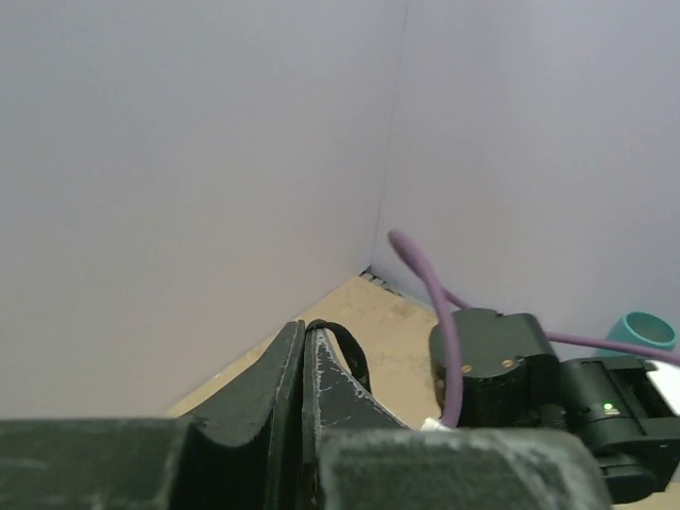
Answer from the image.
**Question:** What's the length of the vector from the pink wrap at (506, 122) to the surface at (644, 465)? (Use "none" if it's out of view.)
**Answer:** none

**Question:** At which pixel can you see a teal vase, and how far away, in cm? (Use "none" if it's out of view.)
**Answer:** (644, 330), 66.0 cm

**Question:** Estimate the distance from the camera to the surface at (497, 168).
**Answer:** 82.3 cm

